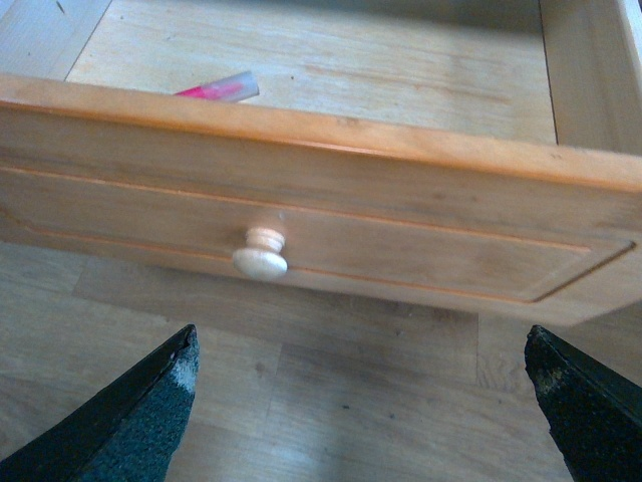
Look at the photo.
[request] Suppose we store range-from-camera for the pink marker @ (216,89) and the knob @ (260,254). Which gets the maximum of the two ranges, the knob @ (260,254) or the pink marker @ (216,89)?
[reply] the pink marker
[request] Were the two exactly the same model, which would appear tinier in this gripper's view, the pink marker @ (216,89) or the knob @ (260,254)?
[reply] the pink marker
[request] Of two statements, 'the pink marker @ (216,89) is left of the centre' and 'the pink marker @ (216,89) is right of the centre', which is true, the second or the first?
[reply] the first
